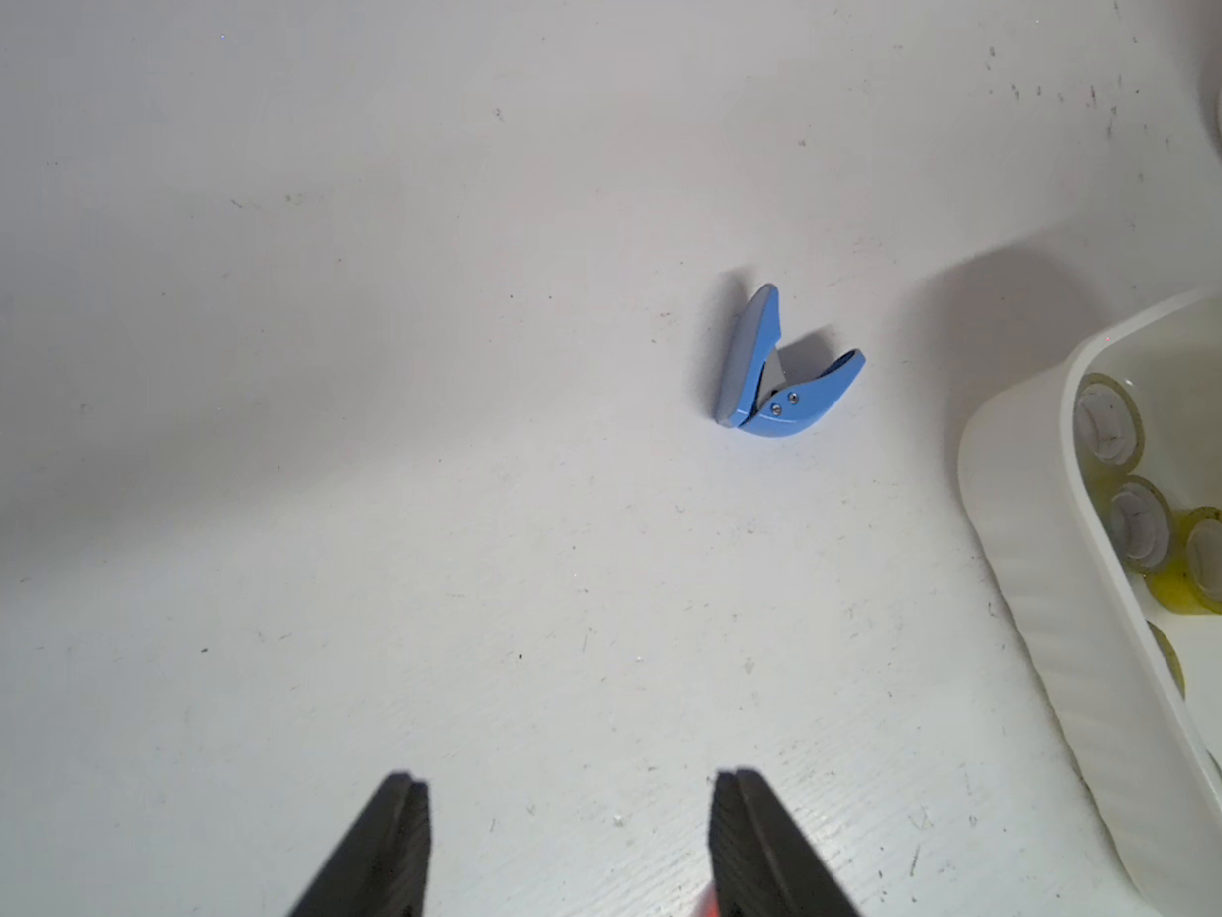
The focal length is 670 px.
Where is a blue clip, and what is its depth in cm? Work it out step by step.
Position in the image: (768, 404)
Edges: (731, 342), (824, 413)
Size in the image = √((824 - 731)² + (413 - 342)²) = 117 px
Actual size ≈ 4.5 cm
Distance = focal length × actual size / size in the image = 670 × 4.5 / 117 = 25.8 cm
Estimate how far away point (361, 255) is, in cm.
25.7
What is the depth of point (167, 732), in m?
0.207
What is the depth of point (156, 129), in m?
0.248
